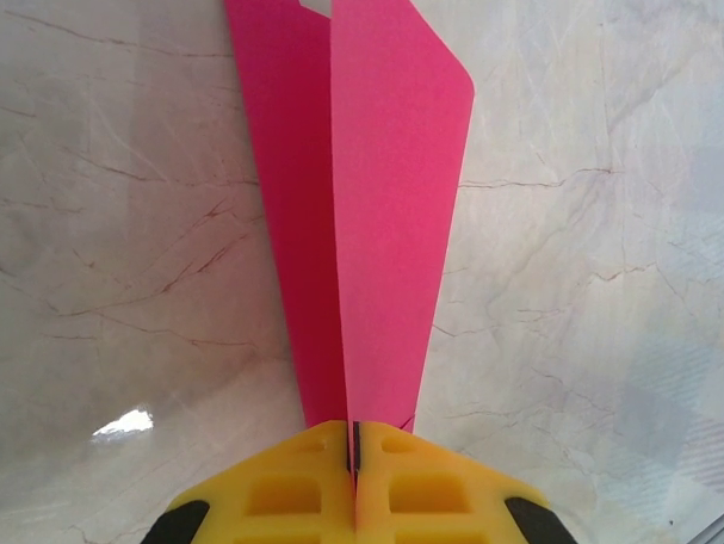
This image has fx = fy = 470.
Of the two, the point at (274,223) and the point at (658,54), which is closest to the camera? The point at (274,223)
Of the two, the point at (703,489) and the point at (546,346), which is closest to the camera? The point at (546,346)
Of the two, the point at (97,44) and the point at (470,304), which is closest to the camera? The point at (97,44)
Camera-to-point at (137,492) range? 0.104m
